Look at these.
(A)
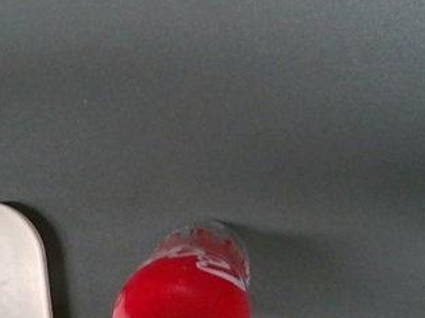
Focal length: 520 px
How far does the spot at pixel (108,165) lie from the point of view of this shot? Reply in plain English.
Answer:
The depth of the spot at pixel (108,165) is 29.2 cm.
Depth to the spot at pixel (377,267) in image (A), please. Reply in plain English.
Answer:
The distance from the camera to the spot at pixel (377,267) in image (A) is 28.9 cm.
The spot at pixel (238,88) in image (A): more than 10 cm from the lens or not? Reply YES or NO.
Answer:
YES.
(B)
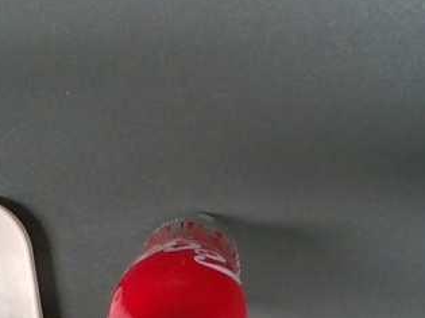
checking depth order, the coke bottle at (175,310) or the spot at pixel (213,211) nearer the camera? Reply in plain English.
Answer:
Depth-wise, of the coke bottle at (175,310) and the spot at pixel (213,211), the nearer is the coke bottle at (175,310).
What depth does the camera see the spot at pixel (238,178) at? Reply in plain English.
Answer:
Measured from the camera, the spot at pixel (238,178) is 28.7 cm away.
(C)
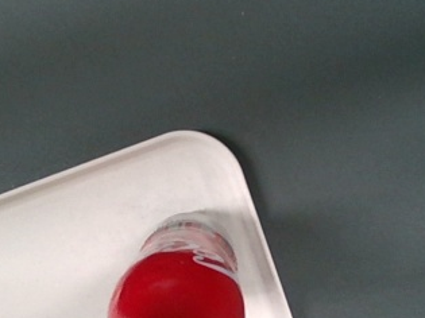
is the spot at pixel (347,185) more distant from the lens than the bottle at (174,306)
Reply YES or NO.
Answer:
YES.
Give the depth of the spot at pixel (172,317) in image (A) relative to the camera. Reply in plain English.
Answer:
The scene depth at the spot at pixel (172,317) in image (A) is 15.1 cm.
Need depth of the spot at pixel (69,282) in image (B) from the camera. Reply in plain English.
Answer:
The spot at pixel (69,282) in image (B) has a depth from the camera of 29.1 cm.
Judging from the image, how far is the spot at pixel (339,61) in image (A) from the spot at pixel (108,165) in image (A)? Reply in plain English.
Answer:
The estimated distance from the spot at pixel (108,165) in image (A) to the spot at pixel (339,61) in image (A) is 13.8 cm.
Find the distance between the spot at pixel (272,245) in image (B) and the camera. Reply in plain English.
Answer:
The spot at pixel (272,245) in image (B) is at a depth of 28.8 cm.
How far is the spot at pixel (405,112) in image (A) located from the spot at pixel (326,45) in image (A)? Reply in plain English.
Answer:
The spot at pixel (405,112) in image (A) and the spot at pixel (326,45) in image (A) sit about 5.6 cm from each other.
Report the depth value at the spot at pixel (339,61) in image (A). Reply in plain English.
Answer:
The estimated depth of the spot at pixel (339,61) in image (A) from the camera is 28.8 cm.
